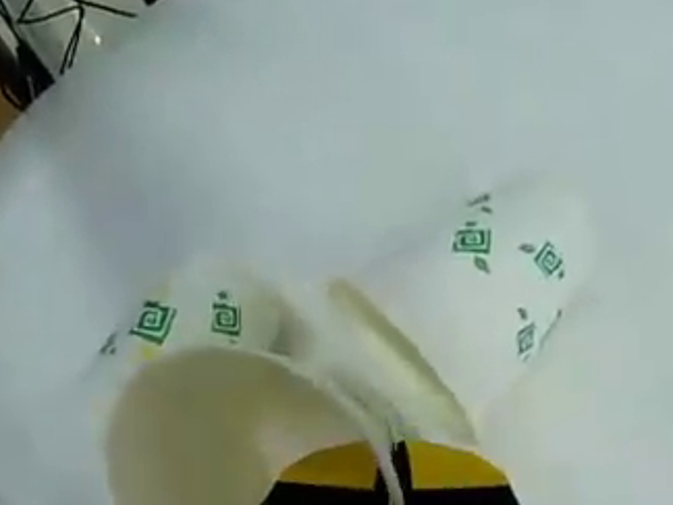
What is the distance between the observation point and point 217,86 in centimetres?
27.3

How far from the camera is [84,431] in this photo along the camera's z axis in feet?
0.63

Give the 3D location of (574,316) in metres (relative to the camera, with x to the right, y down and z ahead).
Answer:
(0.106, 0.031, 0.174)

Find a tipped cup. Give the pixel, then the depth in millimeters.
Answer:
(460, 298), 123 millimeters

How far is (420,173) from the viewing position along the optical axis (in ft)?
0.71

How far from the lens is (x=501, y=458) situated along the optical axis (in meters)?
0.16

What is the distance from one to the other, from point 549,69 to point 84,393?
1.100 ft

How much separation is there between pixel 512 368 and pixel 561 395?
6.1 centimetres

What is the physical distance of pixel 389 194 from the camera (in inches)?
8.50

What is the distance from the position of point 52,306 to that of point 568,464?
0.29 meters

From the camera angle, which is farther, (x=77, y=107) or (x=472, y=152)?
(x=77, y=107)

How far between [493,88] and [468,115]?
0.094ft

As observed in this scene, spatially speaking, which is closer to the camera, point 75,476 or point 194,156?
point 75,476

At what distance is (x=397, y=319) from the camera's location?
0.391 feet

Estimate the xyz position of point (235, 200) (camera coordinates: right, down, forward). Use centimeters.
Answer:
(-5.5, -2.7, 23.1)

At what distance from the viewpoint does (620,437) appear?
0.15 m

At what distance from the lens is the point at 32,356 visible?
0.706 ft

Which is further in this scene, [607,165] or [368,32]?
[368,32]
